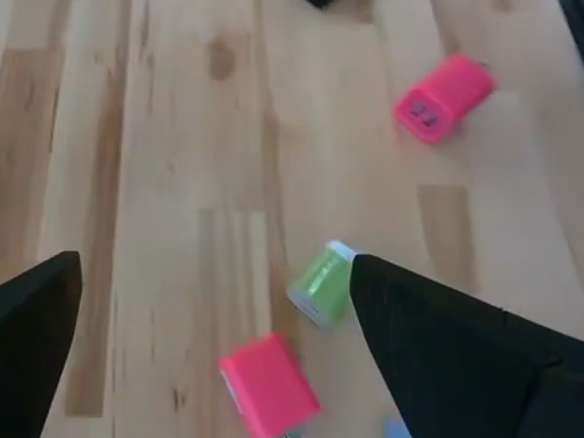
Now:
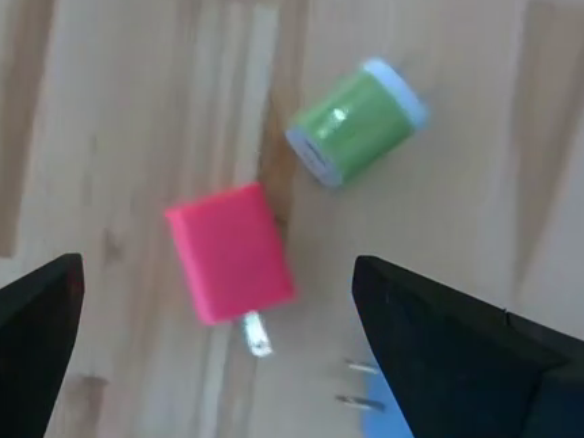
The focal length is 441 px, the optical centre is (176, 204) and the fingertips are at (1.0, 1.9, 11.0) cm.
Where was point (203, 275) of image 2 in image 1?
[254, 402]
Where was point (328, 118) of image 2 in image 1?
[314, 283]
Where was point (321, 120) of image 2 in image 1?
[309, 282]
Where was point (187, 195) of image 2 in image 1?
[226, 352]
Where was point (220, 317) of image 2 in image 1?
[270, 433]
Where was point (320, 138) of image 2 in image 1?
[311, 295]
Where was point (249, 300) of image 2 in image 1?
[290, 416]
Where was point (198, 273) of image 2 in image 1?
[251, 402]
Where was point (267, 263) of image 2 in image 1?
[297, 387]
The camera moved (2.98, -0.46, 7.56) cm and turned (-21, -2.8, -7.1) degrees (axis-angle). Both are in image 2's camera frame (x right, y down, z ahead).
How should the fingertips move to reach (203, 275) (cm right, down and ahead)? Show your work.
Same point in image 1: (254, 402)
Lens distortion: small
With the camera's turn undone = (254, 402) rotated by (21, 2.8, 7.1) degrees = (255, 238)
Disparity in x = 255 − 203 = 52 px
Pixels from centre = 255 − 176 = 79 px
Depth = (focal length × move right − pixels from centre × move ahead) ÷ disparity = (441 × 2.98 − 79 × 7.56) ÷ 52 = (1314.18 − 597.24) ÷ 52 = 716.94 ÷ 52 = 13.8 cm
Right of the camera = (x − centre x) × depth ÷ focal length = (203 − 176) × 13.8 ÷ 441 = 0.8 cm
Down from the camera = (y − centre y) × depth ÷ focal length = (275 − 204) × 13.8 ÷ 441 = 2.2 cm
Offset = (right, down, depth) − fingertips = (0.8, 2.2, 13.8) − (1.0, 1.9, 11.0) = (-0.2, 0.3, 2.8) cm
Between the fingers? no
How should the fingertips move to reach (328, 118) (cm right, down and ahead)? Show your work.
Same point in image 1: (314, 283)
Lens distortion: small
With the camera's turn undone = (314, 283) rotated by (21, 2.8, 7.1) degrees = (337, 138)
Disparity in y = 138 − 118 = 20 px
Pixels from centre = 138 − 204 = -66 px
Depth = (focal length × move down − pixels from centre × move ahead) ÷ disparity = (441 × (-0.46) − (-66) × 7.56) ÷ 20 = (-202.86 − (-498.96)) ÷ 20 = 296.1 ÷ 20 = 14.8 cm
Right of the camera = (x − centre x) × depth ÷ focal length = (328 − 176) × 14.8 ÷ 441 = 5.1 cm
Down from the camera = (y − centre y) × depth ÷ focal length = (118 − 204) × 14.8 ÷ 441 = -2.9 cm
Offset = (right, down, depth) − fingertips = (5.1, -2.9, 14.8) − (1.0, 1.9, 11.0) = (4.1, -4.8, 3.8) cm
Between the fingers? no
